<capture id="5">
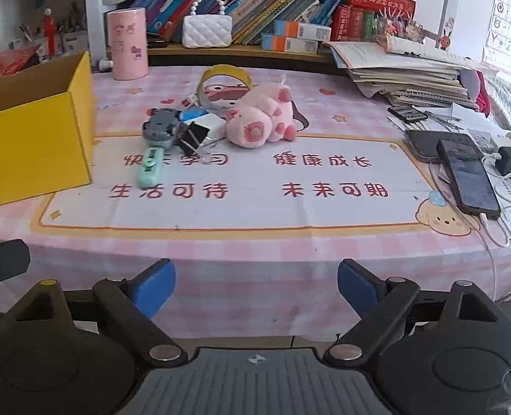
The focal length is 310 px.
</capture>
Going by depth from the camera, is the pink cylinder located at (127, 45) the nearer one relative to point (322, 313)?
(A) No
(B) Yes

A

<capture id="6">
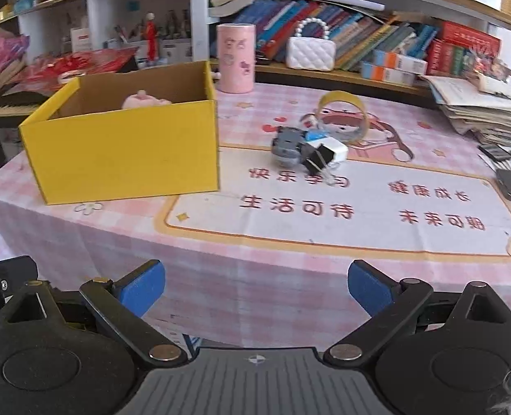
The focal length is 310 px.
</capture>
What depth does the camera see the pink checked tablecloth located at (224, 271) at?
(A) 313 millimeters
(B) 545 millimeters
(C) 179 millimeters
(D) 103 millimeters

A

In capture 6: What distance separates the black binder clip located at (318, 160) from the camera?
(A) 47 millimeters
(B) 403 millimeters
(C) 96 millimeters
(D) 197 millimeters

B

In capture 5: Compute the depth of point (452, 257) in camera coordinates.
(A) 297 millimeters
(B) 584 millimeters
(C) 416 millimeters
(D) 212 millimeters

A

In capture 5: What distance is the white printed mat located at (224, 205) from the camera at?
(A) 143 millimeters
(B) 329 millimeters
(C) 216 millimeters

B

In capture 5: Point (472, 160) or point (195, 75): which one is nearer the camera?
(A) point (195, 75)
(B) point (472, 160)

B

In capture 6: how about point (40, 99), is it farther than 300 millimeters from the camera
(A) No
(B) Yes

B

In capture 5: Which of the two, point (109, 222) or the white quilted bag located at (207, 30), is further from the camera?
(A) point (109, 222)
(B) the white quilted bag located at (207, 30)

B

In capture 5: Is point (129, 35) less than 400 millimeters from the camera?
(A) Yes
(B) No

B

